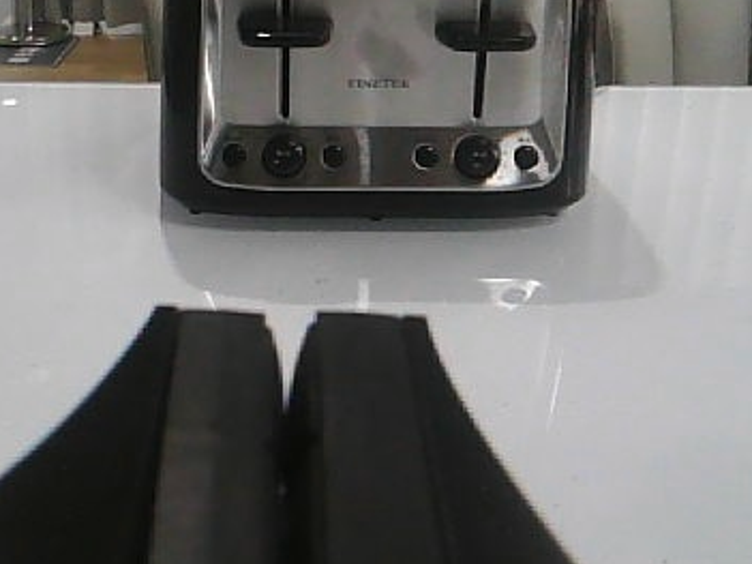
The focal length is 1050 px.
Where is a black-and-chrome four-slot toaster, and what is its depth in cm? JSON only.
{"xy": [382, 54], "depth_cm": 61.1}
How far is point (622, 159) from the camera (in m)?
0.76
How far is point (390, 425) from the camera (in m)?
0.09
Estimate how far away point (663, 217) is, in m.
0.67
